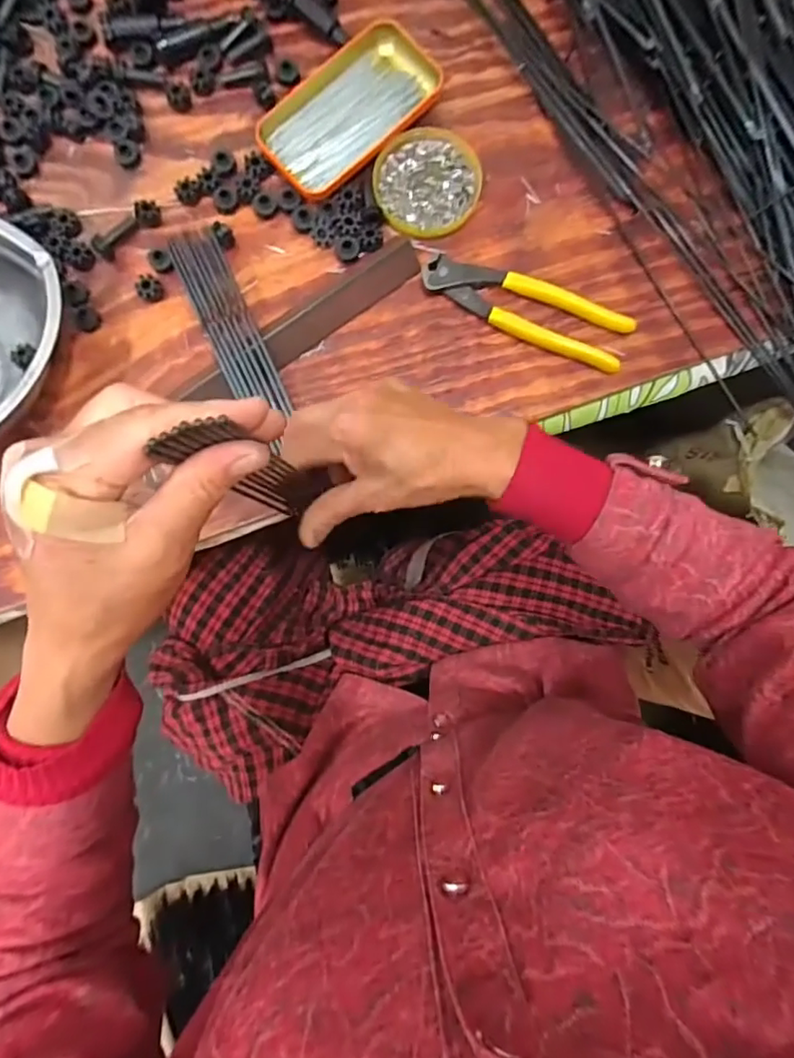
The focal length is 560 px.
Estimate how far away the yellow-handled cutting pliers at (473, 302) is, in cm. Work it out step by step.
Edges: (421, 277), (618, 357)
True size across the view ~ 16.4 cm
Size in the image = sqrt((618 - 421)**2 + (357 - 277)**2) = 213 px
Depth = focal length * true size / size in the image = 560 * 16.4 / 213 = 43.1 cm
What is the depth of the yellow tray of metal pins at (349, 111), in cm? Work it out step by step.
Edges: (278, 171), (419, 46)
True size across the view ~ 14.7 cm
Size in the image = sqrt((419 - 278)**2 + (171 - 46)**2) = 188 px
Depth = focal length * true size / size in the image = 560 * 14.7 / 188 = 43.8 cm
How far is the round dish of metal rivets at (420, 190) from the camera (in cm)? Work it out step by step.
Edges: (427, 127), (427, 240)
True size across the view ~ 8.9 cm
Size in the image = 240 - 127 = 113 px
Depth = focal length * true size / size in the image = 560 * 8.9 / 113 = 44.1 cm
